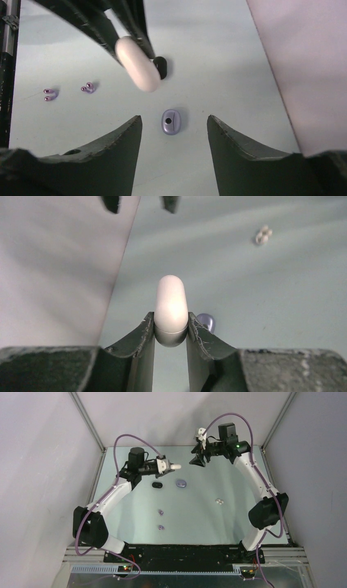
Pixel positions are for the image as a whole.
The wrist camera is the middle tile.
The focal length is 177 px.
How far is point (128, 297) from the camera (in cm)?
54.9
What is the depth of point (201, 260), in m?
0.468
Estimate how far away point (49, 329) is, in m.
0.437
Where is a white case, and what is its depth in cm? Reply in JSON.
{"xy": [171, 303], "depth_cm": 12.1}
